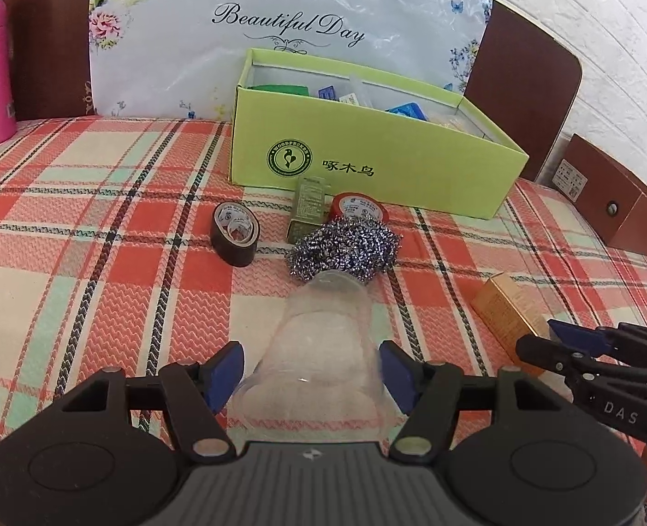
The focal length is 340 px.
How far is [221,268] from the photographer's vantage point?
0.708 ft

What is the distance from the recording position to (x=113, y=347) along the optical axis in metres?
0.158

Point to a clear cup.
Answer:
(321, 335)

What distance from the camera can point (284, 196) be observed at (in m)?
0.283

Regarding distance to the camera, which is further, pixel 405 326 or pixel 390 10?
pixel 390 10

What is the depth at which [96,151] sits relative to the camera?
0.901 feet

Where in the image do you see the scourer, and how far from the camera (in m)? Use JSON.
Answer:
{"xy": [346, 249], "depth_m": 0.209}

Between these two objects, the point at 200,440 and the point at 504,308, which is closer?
the point at 200,440

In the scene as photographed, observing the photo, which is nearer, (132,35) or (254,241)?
(254,241)

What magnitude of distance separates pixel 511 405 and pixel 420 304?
0.166 metres

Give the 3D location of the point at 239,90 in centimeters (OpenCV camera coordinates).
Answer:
(-5.9, -12.4, 21.8)

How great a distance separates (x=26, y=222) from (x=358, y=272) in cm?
25.7

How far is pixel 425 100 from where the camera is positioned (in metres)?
0.388

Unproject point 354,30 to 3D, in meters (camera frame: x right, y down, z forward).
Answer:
(0.038, -0.266, 0.327)

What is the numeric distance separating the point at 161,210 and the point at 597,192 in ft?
1.982

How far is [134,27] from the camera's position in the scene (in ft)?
0.912

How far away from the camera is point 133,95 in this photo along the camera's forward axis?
34.1 centimetres

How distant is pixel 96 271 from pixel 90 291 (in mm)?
18

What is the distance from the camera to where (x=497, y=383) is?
0.084 m
